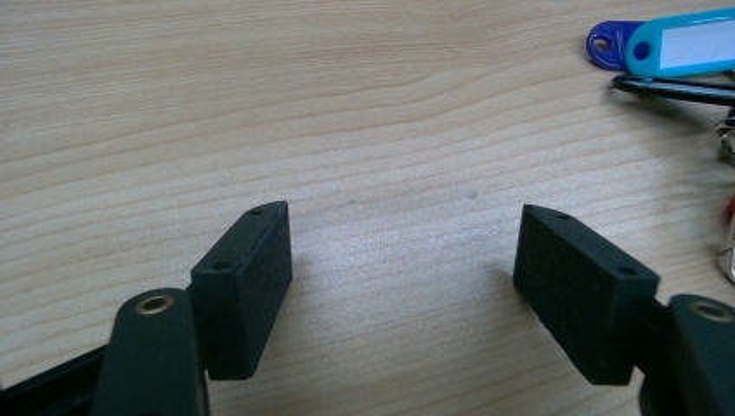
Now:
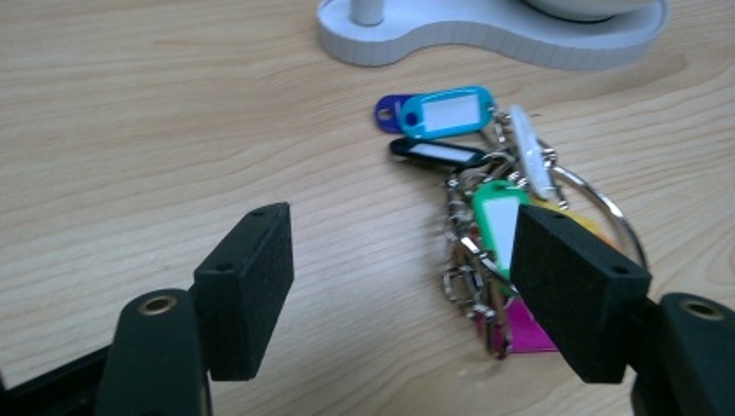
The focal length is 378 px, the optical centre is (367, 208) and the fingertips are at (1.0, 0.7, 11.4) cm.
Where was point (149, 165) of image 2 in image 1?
[322, 85]
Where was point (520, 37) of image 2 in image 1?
out of view
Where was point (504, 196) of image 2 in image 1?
out of view
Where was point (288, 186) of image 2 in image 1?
[487, 120]
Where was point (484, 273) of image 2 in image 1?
out of view
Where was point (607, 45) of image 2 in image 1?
out of view
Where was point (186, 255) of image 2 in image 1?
[372, 189]
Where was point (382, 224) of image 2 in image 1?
[614, 176]
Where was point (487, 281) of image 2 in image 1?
out of view
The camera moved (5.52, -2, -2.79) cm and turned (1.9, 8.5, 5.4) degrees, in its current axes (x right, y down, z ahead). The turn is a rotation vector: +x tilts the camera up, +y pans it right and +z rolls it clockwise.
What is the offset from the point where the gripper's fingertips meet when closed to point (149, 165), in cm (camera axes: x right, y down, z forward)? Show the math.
Match in image 1: (322, 85)
Lens distortion: small
With the camera's turn undone = (322, 85) rotated by (-1.9, -8.5, -5.4) degrees = (253, 103)
Shift in x = 253 - 149 = 104 px
Pixels from centre = 253 - 367 = -114 px
Depth = (focal length · move right - pixels from centre · move ahead) / shift = (378 · 5.52 - (-114) · (-2.79)) / 104 = (2086.56 - 318.06) / 104 = 1768.5 / 104 = 17.0 cm
Right of the camera = (x - centre x) · depth / focal length = (149 - 367) · 17.0 / 378 = -9.8 cm
Down from the camera = (y - centre y) · depth / focal length = (165 - 208) · 17.0 / 378 = -1.9 cm
Offset = (right, down, depth) - fingertips = (-9.8, -1.9, 17.0) - (1.0, 0.7, 11.4) = (-10.8, -2.6, 5.6) cm
If I closed now, would that point be between the fingertips? no
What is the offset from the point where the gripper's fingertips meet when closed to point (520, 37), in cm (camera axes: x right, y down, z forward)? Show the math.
Match in image 1: out of view, so can't triangulate
Estimated depth ≈ 22.6 cm
Right of the camera = (x - centre x) · depth / focal length = (520 - 367) · 22.6 / 378 = 9.1 cm
Down from the camera = (y - centre y) · depth / focal length = (37 - 208) · 22.6 / 378 = -10.2 cm
Offset = (right, down, depth) - fingertips = (9.1, -10.2, 22.6) - (1.0, 0.7, 11.4) = (8.1, -10.9, 11.2) cm
If I closed now, would that point be between the fingertips? no
